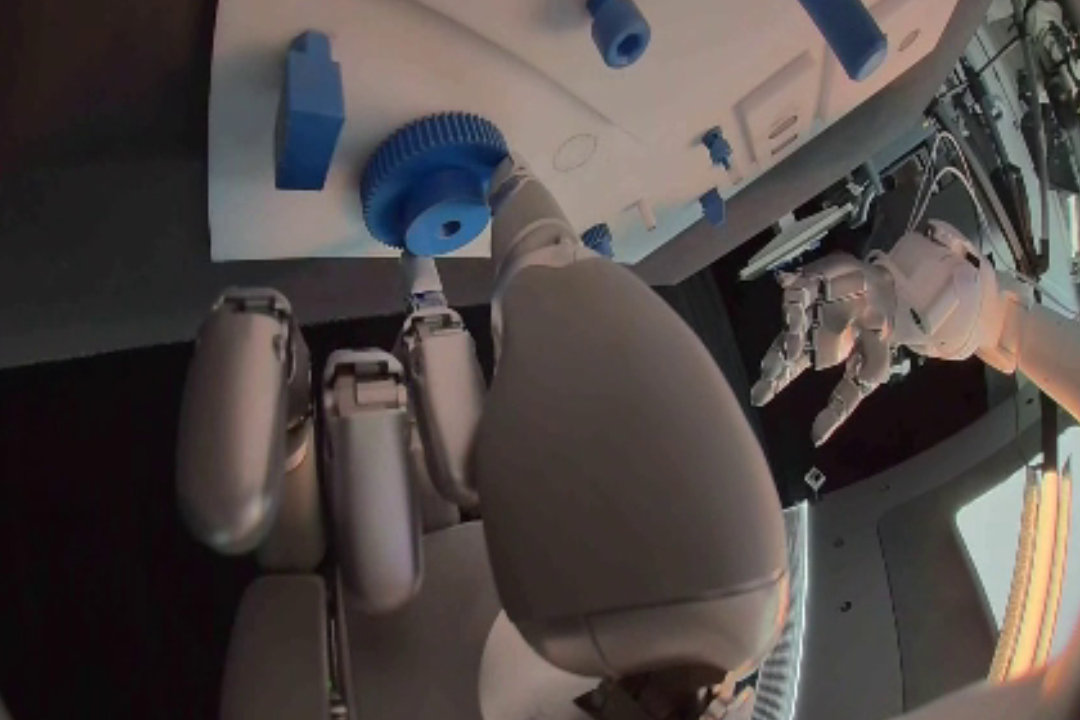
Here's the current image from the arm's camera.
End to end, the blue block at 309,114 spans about 0.031m.
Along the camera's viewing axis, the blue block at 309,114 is 0.059m out.
